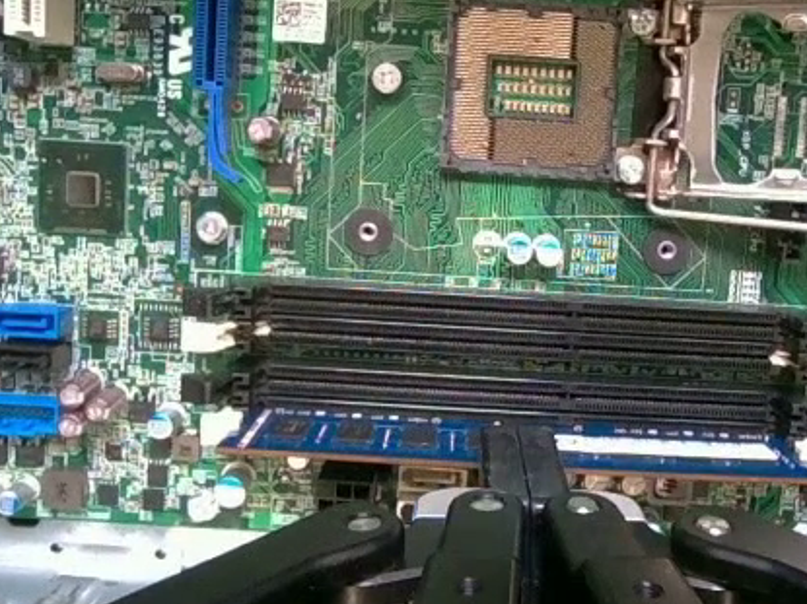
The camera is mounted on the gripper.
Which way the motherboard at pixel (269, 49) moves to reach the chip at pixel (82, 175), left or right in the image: left.
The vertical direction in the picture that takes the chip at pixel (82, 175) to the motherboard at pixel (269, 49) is up.
